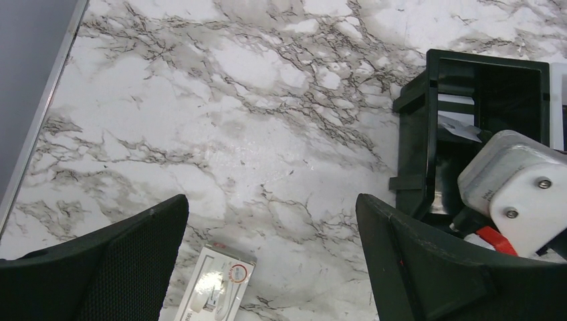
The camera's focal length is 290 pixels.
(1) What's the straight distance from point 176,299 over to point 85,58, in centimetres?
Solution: That's roughly 28.4 cm.
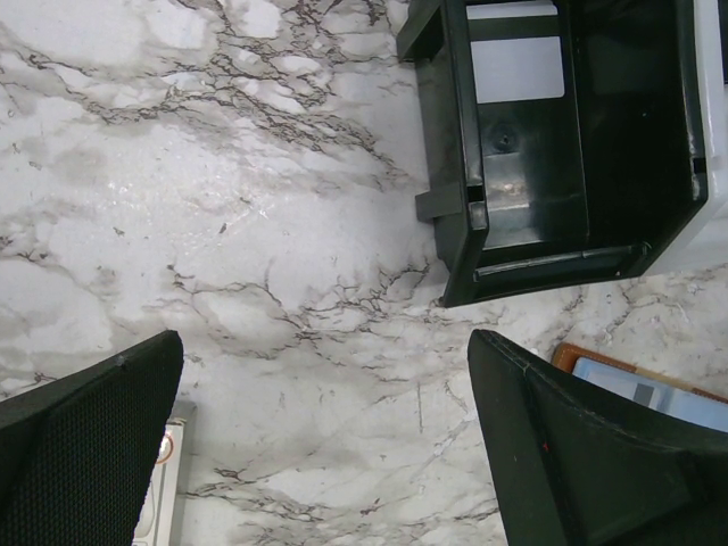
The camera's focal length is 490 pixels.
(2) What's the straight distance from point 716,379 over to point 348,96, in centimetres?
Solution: That's roughly 30.5 cm.
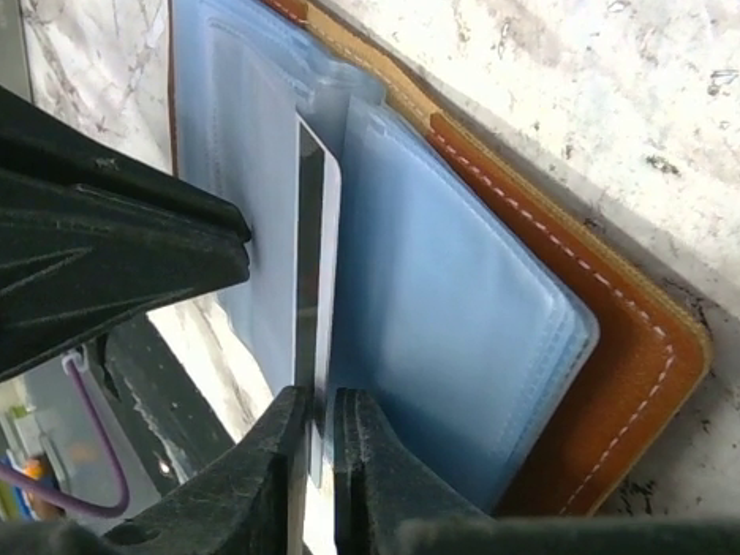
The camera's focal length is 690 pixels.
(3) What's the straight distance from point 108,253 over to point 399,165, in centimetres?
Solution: That's roughly 7.7 cm.
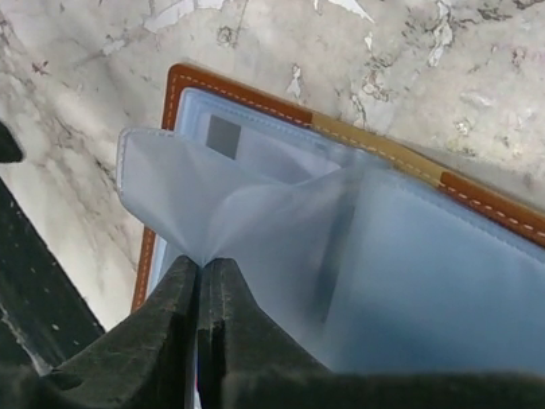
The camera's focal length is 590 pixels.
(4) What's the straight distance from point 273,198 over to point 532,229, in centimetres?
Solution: That's roughly 5.8 cm.
